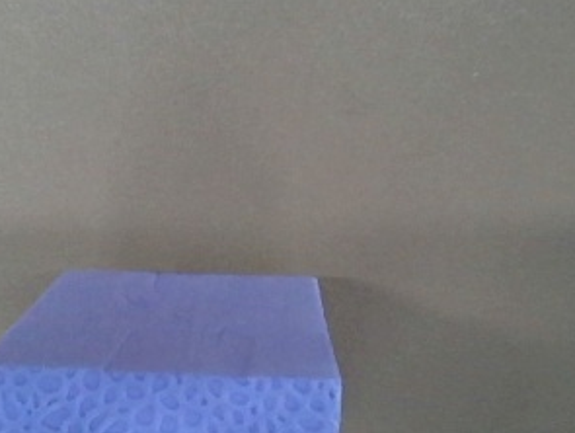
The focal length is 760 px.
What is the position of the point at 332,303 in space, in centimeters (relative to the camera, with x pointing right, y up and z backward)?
(1.1, -2.2, -19.3)

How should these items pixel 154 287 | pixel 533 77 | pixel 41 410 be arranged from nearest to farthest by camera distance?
pixel 41 410
pixel 154 287
pixel 533 77

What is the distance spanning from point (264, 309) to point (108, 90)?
7.0 centimetres

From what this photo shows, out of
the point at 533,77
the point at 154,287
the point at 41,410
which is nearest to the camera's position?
the point at 41,410

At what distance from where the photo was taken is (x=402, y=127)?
0.186m

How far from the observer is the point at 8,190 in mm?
185

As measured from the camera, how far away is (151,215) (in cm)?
18.8

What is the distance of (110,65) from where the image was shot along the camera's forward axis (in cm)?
18.1

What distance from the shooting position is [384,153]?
0.187 metres

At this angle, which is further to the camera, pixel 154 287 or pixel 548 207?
pixel 548 207

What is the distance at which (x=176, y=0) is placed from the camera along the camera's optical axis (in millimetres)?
180

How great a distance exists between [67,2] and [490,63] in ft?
0.335

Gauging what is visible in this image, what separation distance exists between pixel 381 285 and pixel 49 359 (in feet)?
0.318

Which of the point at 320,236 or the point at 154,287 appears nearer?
the point at 154,287

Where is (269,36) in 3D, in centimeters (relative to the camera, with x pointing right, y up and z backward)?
(-0.4, 4.3, -18.2)

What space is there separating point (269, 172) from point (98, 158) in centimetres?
4.3

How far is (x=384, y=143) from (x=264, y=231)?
3.6 centimetres

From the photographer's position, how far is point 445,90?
0.185 meters

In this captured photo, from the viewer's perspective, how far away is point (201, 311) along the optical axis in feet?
0.488

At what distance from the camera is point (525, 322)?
19.5 cm

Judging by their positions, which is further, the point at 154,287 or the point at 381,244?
the point at 381,244

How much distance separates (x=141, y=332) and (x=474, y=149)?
0.096m

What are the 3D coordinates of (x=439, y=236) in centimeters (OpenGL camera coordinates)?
(3.7, -0.5, -19.0)
